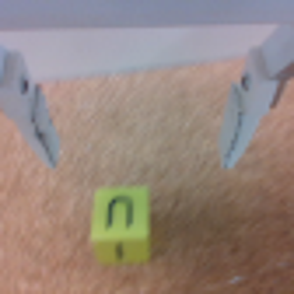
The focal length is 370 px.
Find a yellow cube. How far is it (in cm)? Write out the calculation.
Pixel: (120, 218)
Endpoints: (92, 224), (148, 224)
Size in the image = 148 - 92 = 56 px
True size: about 3.3 cm
Distance = focal length * true size / size in the image = 370 * 3.3 / 56 = 21.8 cm
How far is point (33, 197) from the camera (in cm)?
27.4
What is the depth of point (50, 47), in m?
0.349
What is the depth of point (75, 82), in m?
0.348
